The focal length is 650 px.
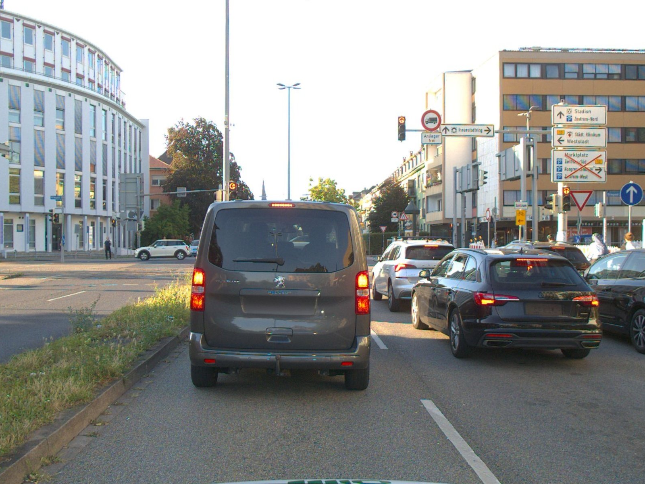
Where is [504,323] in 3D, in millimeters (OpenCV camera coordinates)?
(2182, 933, 7862)

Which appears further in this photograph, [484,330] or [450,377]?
[484,330]

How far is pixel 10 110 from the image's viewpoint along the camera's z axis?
193ft

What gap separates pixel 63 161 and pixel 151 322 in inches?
2358

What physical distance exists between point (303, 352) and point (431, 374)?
2.08 metres

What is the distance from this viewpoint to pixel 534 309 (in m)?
8.03

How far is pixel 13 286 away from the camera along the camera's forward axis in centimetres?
2189

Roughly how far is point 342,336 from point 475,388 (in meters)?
1.74

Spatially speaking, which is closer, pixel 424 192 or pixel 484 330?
pixel 484 330

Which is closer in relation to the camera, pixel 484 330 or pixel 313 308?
pixel 313 308

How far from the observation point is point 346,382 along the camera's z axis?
658 centimetres

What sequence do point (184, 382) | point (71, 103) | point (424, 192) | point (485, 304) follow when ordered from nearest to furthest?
point (184, 382) → point (485, 304) → point (71, 103) → point (424, 192)

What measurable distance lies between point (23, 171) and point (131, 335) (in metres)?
56.7

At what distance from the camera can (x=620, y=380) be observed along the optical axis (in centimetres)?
750

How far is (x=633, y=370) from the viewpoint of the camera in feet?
26.7

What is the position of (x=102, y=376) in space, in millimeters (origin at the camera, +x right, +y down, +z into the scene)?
(-2143, 1252, 6303)

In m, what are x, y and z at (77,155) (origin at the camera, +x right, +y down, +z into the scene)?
(-24.83, -8.32, 65.15)

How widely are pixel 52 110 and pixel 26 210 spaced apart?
384 inches

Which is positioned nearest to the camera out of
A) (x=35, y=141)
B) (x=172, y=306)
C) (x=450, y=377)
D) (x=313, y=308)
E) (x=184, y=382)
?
(x=313, y=308)

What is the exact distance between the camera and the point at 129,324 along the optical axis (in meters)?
10.2

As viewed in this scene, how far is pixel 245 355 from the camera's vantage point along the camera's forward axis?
6093mm

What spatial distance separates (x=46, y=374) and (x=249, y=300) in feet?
7.00

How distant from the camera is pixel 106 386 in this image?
239 inches
